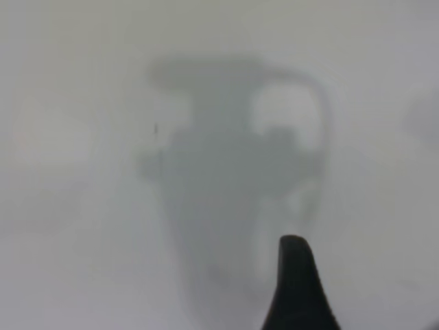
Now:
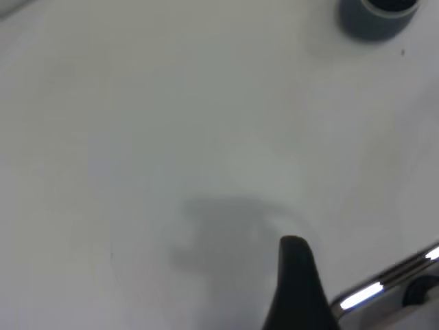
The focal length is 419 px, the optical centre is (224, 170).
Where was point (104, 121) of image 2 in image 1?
out of view
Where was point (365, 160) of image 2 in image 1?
out of view
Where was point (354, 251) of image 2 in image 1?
out of view
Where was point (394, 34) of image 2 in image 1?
out of view
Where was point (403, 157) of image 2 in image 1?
out of view
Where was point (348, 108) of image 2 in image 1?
out of view
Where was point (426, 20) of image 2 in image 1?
out of view
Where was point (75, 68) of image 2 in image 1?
out of view
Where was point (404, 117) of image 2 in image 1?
out of view
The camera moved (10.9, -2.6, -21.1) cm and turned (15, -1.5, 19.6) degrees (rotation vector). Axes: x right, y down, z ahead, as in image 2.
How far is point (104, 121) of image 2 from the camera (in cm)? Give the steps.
In image 1: out of view, so can't triangulate
Depth by eye ≈ 56.7 cm
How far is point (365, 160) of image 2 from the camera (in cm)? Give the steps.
In image 1: out of view, so can't triangulate
Depth by eye ≈ 53.1 cm
